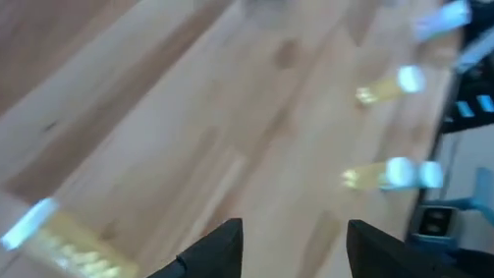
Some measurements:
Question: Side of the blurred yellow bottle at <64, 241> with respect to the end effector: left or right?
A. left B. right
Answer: A.

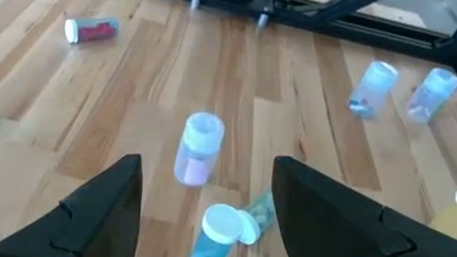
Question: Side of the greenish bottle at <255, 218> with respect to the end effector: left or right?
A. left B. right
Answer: B.

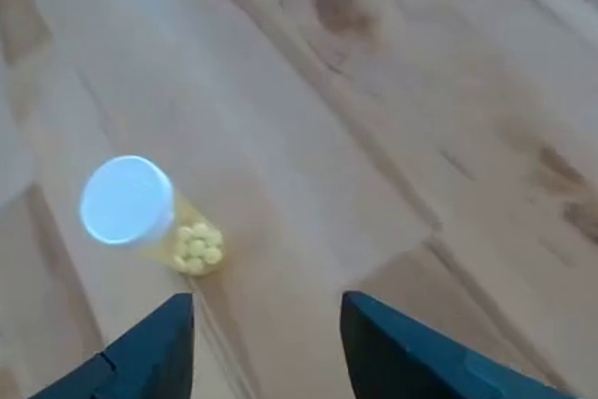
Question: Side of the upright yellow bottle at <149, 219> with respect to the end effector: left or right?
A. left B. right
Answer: A.

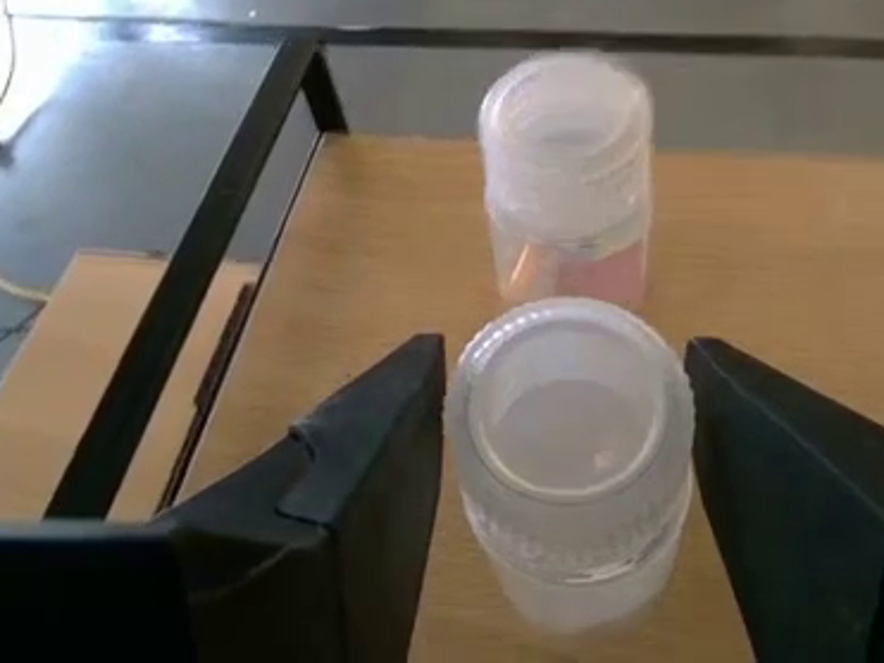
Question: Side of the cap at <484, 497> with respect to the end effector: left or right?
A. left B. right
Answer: A.

